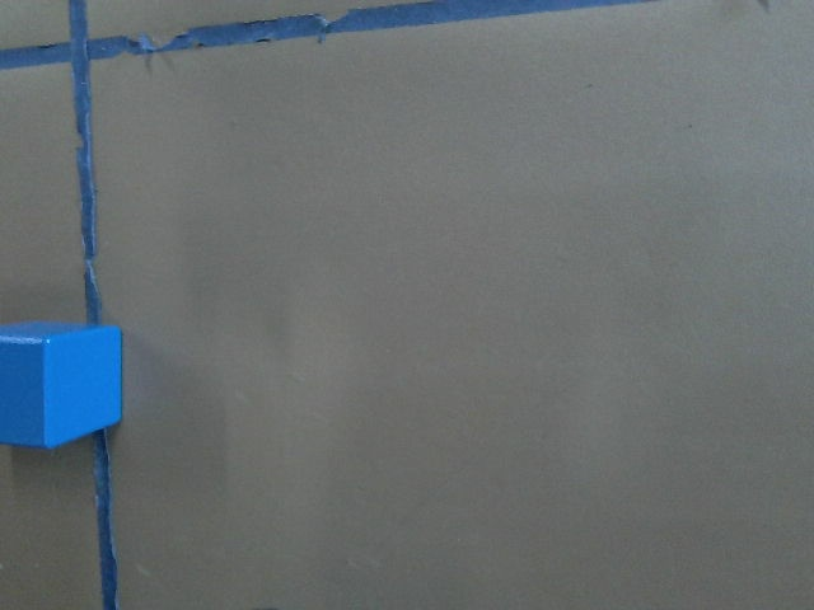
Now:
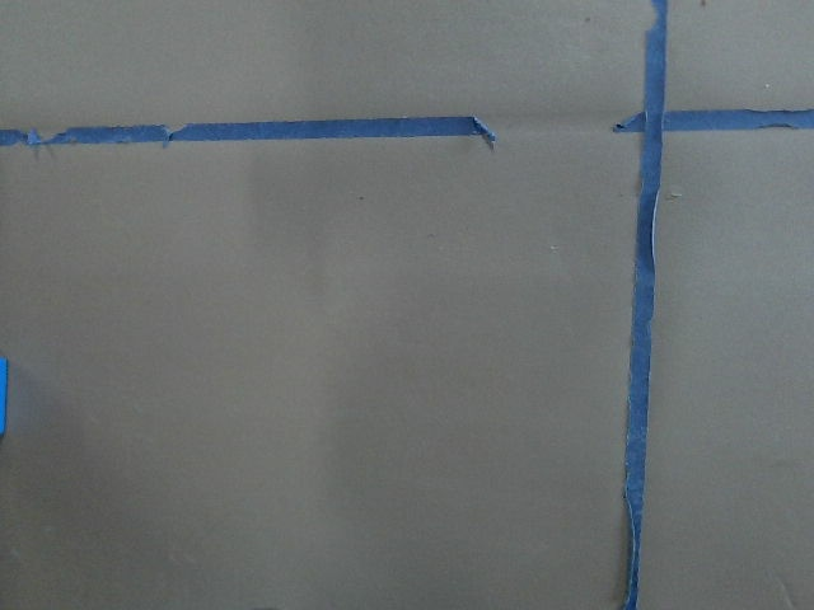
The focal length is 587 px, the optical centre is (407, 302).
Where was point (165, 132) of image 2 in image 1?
[321, 23]
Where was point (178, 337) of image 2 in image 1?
[348, 283]
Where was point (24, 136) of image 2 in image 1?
[132, 43]
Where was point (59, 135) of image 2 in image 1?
[177, 38]
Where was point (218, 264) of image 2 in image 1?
[398, 186]
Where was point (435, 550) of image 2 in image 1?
[705, 531]
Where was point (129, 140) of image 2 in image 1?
[272, 37]
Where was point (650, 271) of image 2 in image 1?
out of view
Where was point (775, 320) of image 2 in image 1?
out of view
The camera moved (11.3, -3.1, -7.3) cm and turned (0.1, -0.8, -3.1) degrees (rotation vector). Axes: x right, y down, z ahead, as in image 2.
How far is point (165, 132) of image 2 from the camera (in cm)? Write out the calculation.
Same point in image 1: (321, 23)
Lens distortion: small
Corrected for the turn = (321, 23) rotated by (-0.1, 0.8, 3.1) degrees = (345, 21)
Disparity in x = 345 - 165 = 180 px
Pixels from centre = 345 - 407 = -62 px
Depth = (focal length * move right - pixels from centre * move ahead) / disparity = (587 * 11.3 - (-62) * (-7.3)) / 180 = (6633.1 - 452.6) / 180 = 6180.5 / 180 = 34.3 cm
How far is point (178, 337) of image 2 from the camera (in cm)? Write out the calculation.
Same point in image 1: (348, 283)
Lens distortion: small
Corrected for the turn = (348, 283) rotated by (-0.1, 0.8, 3.1) degrees = (357, 281)
Disparity in x = 357 - 178 = 179 px
Pixels from centre = 357 - 407 = -50 px
Depth = (focal length * move right - pixels from centre * move ahead) / disparity = (587 * 11.3 - (-50) * (-7.3)) / 179 = (6633.1 - 365) / 179 = 6268.1 / 179 = 35.0 cm
